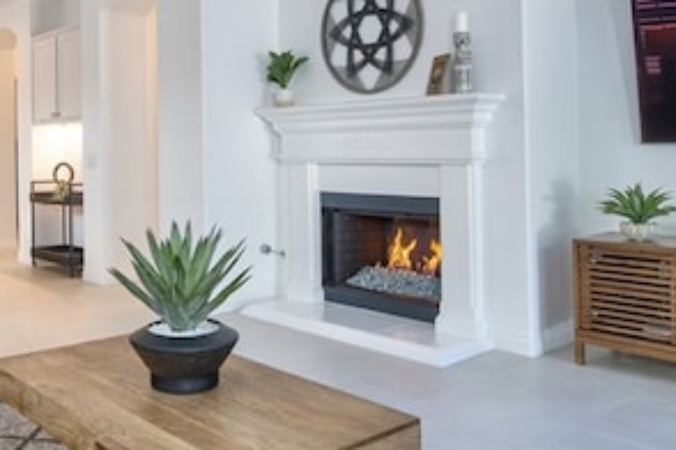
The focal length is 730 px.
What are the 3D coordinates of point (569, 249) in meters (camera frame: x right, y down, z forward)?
(1.23, 0.11, 4.20)

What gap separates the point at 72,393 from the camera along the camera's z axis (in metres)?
1.83

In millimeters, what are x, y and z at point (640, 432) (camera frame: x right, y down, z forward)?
(1096, 748, 2974)

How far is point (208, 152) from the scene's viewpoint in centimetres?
466

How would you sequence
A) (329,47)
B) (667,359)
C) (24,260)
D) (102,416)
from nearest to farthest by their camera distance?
(102,416) → (667,359) → (329,47) → (24,260)

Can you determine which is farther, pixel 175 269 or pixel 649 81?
pixel 649 81

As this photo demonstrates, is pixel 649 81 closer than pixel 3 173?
Yes

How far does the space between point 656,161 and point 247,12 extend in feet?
8.66

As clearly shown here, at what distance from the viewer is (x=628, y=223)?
12.0 ft

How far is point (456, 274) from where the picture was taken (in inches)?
164

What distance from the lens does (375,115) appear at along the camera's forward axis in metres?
4.30

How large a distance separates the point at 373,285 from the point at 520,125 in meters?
1.46

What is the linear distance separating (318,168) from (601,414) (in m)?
2.32

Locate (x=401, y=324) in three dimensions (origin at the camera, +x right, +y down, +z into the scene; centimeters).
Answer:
(34, 55, 436)

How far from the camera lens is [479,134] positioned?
156 inches

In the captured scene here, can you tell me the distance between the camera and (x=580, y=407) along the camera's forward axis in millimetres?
3211

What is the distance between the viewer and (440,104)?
13.0ft

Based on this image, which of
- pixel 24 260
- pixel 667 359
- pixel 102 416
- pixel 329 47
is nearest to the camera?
pixel 102 416

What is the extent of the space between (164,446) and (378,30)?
3330 mm

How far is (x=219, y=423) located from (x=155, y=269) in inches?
16.0

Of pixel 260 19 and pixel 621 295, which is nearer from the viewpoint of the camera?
pixel 621 295

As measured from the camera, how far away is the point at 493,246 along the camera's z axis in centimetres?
405

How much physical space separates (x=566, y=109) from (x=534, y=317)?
1130 mm
